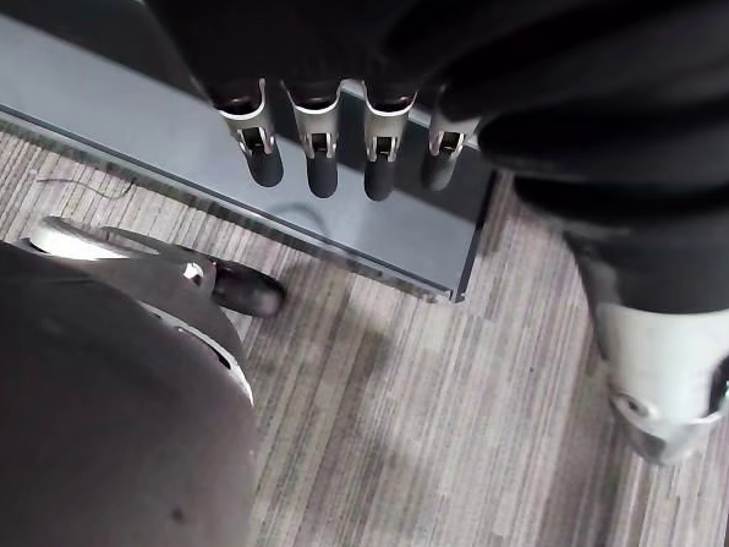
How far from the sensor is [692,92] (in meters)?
0.050

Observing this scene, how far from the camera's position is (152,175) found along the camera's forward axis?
0.411 m

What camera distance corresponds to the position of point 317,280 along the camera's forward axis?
58.3 cm

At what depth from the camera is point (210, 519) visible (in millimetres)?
137

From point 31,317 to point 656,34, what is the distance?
161 millimetres

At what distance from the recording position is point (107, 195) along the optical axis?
53.0 cm

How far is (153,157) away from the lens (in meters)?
0.412

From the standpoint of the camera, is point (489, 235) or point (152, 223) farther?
point (489, 235)

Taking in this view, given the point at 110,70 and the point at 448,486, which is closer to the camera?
the point at 110,70

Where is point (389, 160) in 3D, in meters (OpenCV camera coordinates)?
(0.011, -0.047, 0.157)

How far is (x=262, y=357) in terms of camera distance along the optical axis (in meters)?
0.552

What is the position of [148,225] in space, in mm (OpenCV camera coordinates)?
(-309, -68, 537)

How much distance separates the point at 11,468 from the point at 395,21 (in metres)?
0.124

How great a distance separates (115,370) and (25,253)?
7.0 centimetres

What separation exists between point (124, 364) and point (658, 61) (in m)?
0.160

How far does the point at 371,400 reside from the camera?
580 millimetres
